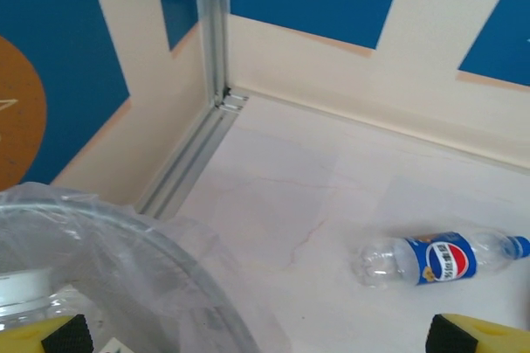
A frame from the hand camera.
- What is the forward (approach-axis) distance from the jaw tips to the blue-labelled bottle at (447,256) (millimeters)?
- 280 mm.
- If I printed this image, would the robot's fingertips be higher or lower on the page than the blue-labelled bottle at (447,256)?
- Lower.
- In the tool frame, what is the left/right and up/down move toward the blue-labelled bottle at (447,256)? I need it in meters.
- 0.24 m right and 0.17 m down.
